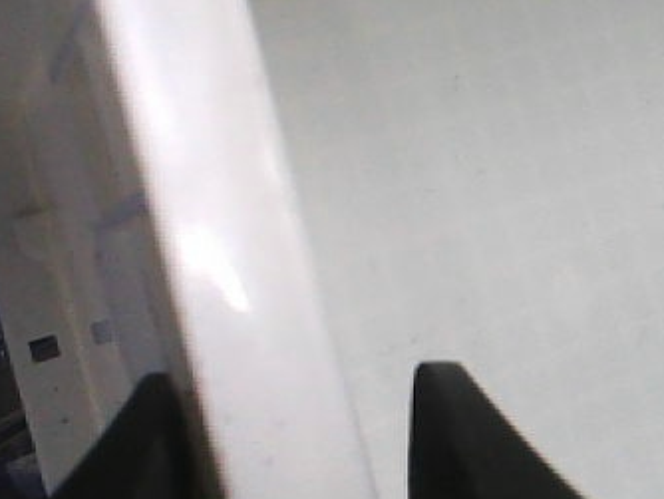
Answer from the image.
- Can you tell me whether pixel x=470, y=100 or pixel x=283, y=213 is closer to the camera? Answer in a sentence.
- The nearer to the camera, of pixel x=470, y=100 and pixel x=283, y=213, is pixel x=283, y=213.
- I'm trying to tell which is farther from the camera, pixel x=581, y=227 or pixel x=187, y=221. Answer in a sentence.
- Looking at pixel x=581, y=227 and pixel x=187, y=221, the one further back is pixel x=581, y=227.
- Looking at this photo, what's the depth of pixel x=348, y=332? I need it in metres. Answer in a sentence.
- Pixel x=348, y=332 lies at roughly 0.329 meters from the camera.
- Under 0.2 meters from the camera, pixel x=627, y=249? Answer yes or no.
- no
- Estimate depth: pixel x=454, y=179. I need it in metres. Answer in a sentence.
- The distance from the camera to pixel x=454, y=179 comes out to 0.346 meters.
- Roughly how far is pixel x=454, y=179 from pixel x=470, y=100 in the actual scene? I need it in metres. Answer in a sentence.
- Going straight from pixel x=454, y=179 to pixel x=470, y=100 covers 0.030 meters.
